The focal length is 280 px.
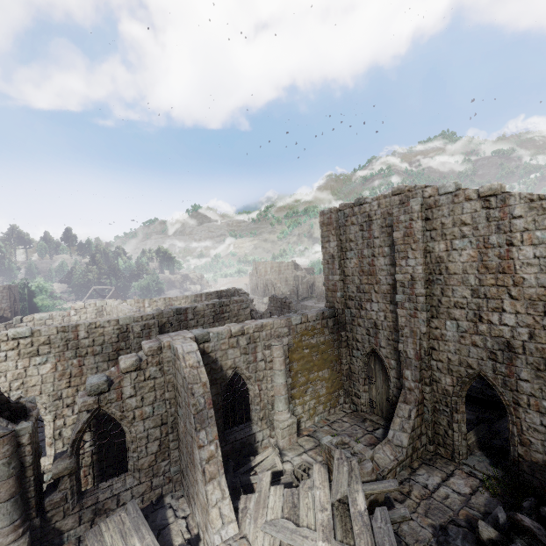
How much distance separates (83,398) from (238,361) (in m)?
5.90

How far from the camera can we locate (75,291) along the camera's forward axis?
79.5 metres

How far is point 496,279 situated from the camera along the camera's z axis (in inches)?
405

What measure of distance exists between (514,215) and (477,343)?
4946 millimetres

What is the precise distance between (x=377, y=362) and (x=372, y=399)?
92.3 inches

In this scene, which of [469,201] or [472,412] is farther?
[472,412]

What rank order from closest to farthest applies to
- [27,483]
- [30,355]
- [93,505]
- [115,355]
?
[27,483] → [93,505] → [30,355] → [115,355]

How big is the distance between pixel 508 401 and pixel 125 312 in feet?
59.9

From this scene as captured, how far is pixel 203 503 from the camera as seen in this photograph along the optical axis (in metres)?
8.68

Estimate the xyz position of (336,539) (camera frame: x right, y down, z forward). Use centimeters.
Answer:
(168, 701, 736)

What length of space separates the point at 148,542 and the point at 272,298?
30402mm

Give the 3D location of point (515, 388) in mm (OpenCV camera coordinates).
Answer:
(8724, 4159, 10005)

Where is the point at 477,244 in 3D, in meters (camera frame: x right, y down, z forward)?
(7.86, -1.08, 10.70)

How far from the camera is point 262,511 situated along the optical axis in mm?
8558

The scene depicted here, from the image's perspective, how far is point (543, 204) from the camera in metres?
9.10

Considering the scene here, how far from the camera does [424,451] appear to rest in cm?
1246

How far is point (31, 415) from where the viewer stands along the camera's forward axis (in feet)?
31.0

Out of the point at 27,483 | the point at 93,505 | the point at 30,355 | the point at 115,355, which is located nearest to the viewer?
the point at 27,483

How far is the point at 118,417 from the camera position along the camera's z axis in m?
10.3

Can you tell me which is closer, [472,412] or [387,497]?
[387,497]

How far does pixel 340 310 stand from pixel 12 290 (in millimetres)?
41716

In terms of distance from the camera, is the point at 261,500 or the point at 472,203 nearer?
the point at 261,500

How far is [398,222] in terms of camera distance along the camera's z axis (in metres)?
12.9
